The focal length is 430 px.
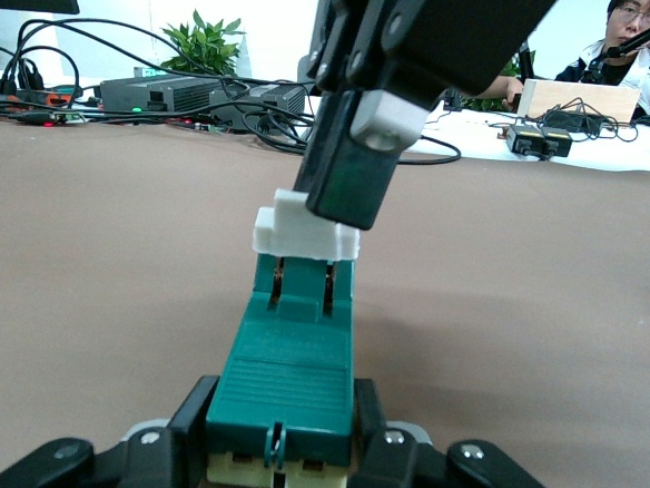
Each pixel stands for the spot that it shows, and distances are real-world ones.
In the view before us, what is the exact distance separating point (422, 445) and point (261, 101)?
2.026 ft

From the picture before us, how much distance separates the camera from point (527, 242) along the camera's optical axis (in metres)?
0.341

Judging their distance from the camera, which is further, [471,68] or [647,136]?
[647,136]

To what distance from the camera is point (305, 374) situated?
0.141 metres

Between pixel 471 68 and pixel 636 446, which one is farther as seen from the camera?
pixel 636 446

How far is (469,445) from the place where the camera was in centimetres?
10.8

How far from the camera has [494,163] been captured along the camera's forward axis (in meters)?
0.581

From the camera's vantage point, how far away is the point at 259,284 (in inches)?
7.14

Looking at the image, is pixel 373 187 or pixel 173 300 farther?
pixel 173 300

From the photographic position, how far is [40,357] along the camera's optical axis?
18.2cm

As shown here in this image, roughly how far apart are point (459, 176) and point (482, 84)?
402 millimetres

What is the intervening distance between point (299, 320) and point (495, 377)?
9.6 centimetres

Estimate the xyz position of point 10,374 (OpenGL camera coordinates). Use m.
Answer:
(-0.128, -0.053, -0.171)

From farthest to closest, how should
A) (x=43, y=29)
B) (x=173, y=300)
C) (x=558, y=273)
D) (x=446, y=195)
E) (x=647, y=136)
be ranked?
(x=647, y=136) → (x=43, y=29) → (x=446, y=195) → (x=558, y=273) → (x=173, y=300)

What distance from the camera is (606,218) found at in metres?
0.406

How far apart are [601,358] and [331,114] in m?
0.176

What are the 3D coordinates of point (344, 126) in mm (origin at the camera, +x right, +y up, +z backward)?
(6, 38, -142)

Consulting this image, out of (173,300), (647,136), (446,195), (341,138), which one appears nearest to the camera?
(341,138)

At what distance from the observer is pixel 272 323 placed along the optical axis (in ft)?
0.536

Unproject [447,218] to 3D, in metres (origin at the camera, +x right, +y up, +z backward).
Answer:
(0.107, 0.022, -0.376)

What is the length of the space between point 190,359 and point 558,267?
0.253 meters

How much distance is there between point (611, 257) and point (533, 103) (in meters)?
0.925

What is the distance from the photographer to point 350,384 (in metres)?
0.138
